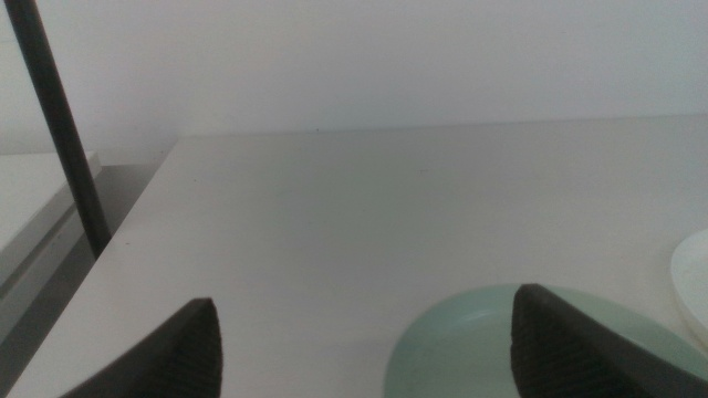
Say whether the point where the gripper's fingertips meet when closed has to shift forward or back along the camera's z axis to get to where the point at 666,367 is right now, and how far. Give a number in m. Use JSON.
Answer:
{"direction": "back", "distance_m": 0.040}

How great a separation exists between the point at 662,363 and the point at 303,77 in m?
0.551

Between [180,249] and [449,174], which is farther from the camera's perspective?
[449,174]

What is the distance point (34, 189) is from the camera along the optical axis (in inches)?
20.81

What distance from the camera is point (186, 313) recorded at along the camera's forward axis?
0.106 m

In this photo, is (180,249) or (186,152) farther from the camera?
(186,152)

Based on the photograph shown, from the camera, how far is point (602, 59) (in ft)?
1.934

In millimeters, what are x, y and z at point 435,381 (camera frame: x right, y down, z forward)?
(48, 107, 294)

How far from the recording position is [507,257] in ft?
1.300

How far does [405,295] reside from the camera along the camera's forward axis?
36.1cm

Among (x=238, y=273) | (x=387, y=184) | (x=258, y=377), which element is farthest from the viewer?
(x=387, y=184)

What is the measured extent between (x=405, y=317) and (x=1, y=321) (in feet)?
1.154

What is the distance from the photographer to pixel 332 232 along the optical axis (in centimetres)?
43.6

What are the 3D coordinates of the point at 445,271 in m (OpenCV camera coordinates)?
(0.070, 0.055, 0.383)

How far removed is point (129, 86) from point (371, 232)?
363mm

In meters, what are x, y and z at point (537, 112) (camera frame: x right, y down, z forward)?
(0.227, -0.108, 0.623)

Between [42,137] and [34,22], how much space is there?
1.061 ft

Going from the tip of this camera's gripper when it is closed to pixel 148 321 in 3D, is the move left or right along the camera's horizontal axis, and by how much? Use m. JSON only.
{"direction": "left", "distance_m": 0.146}

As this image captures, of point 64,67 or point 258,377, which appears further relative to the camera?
point 64,67

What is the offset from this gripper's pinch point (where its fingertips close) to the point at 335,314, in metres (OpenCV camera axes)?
(-0.016, 0.049, 0.228)

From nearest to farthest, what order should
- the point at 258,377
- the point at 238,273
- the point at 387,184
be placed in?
the point at 258,377
the point at 238,273
the point at 387,184

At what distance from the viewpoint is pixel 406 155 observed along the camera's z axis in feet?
1.866

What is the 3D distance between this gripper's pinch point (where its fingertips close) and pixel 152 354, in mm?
50

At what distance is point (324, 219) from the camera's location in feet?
1.489

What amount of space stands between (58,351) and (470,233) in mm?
316

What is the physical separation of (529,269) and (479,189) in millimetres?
127

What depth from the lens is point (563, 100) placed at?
0.615m
